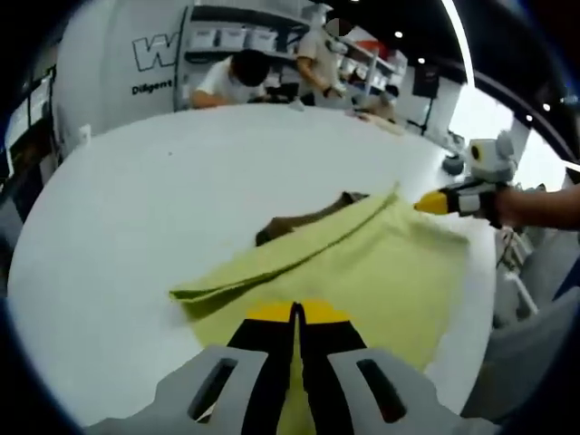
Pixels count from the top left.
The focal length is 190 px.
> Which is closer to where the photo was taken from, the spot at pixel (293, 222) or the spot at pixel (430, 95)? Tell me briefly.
Going with the spot at pixel (293, 222).
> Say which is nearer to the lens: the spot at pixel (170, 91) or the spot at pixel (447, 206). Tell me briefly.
The spot at pixel (447, 206), it seems.
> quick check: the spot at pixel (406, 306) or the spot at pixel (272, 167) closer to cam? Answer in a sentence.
Pretty sure it's the spot at pixel (406, 306).
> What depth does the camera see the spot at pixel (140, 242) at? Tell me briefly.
157 millimeters.
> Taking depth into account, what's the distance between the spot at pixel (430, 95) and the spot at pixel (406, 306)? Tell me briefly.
Roughly 2086 millimeters in a straight line.
